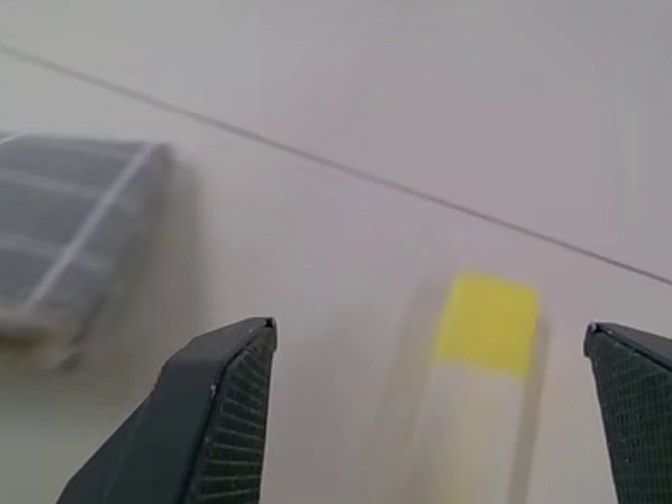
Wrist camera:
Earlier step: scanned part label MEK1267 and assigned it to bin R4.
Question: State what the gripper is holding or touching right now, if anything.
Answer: The gripper doesn't appear to be holding or touching anything.

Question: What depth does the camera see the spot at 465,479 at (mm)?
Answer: 161

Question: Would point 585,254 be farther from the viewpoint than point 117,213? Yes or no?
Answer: yes

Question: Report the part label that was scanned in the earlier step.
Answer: The scanned part label was MEK1267.

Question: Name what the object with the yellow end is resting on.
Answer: A pale, flat surface.

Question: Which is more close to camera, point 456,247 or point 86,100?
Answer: point 456,247

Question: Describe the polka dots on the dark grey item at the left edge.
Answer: It has pale stripes, not polka dots.

